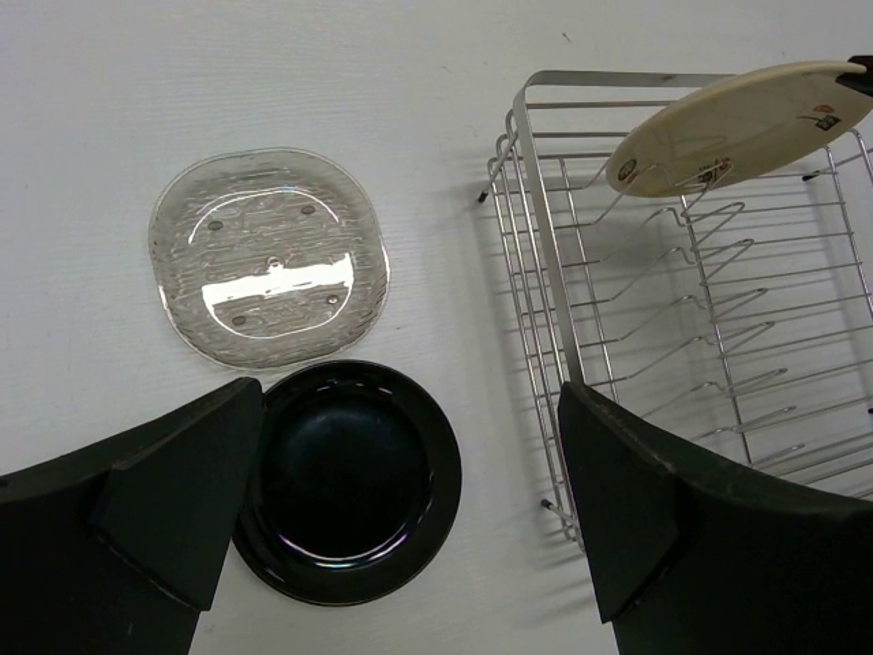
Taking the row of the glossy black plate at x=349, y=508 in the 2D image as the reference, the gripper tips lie above it.
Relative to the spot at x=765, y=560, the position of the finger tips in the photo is higher.
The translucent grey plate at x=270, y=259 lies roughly 0.243m from the fingertips.
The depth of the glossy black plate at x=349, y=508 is 0.341m.
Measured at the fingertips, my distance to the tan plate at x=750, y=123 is 0.298m.
